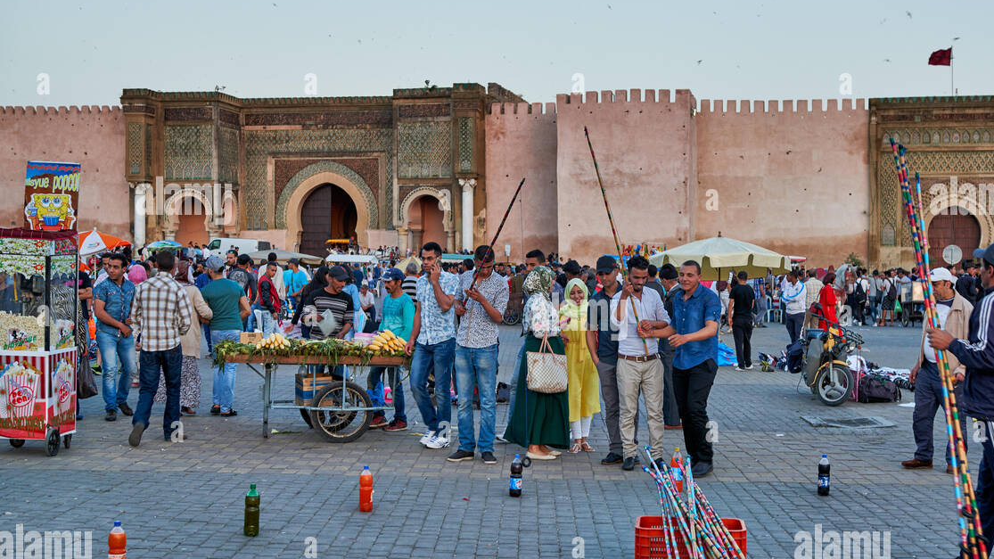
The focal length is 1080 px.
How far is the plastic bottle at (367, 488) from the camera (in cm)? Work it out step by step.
Edges: (365, 465), (365, 512)
Actual size ~ 28.4 cm
Size in pixels = 512 - 465 = 47 px
Depth = focal length * actual size / size in pixels = 1080 * 28.4 / 47 = 652.6 cm
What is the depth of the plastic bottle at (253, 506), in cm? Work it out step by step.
Edges: (253, 483), (250, 536)
Actual size ~ 29.1 cm
Size in pixels = sqrt((253 - 250)**2 + (536 - 483)**2) = 53 px
Depth = focal length * actual size / size in pixels = 1080 * 29.1 / 53 = 593.0 cm
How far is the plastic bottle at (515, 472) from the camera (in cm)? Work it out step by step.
Edges: (517, 453), (514, 497)
Actual size ~ 28.8 cm
Size in pixels = sqrt((517 - 514)**2 + (497 - 453)**2) = 44 px
Depth = focal length * actual size / size in pixels = 1080 * 28.8 / 44 = 706.9 cm
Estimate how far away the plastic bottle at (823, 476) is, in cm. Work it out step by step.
Edges: (824, 453), (823, 495)
Actual size ~ 28.8 cm
Size in pixels = sqrt((824 - 823)**2 + (495 - 453)**2) = 42 px
Depth = focal length * actual size / size in pixels = 1080 * 28.8 / 42 = 740.6 cm
